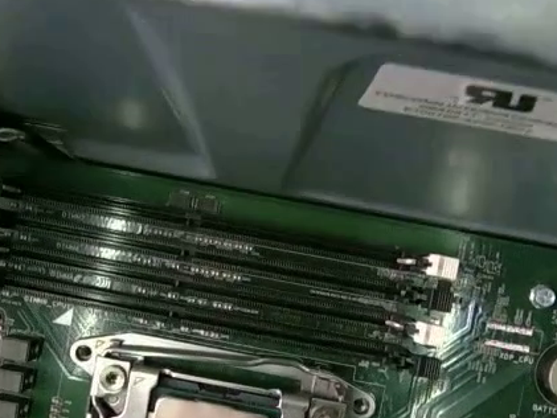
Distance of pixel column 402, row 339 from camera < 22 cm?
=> Yes
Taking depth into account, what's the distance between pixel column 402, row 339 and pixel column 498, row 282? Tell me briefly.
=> Around 3.8 cm, point to point.
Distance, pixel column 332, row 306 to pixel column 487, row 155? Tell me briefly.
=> Best guess: 9.3 cm.
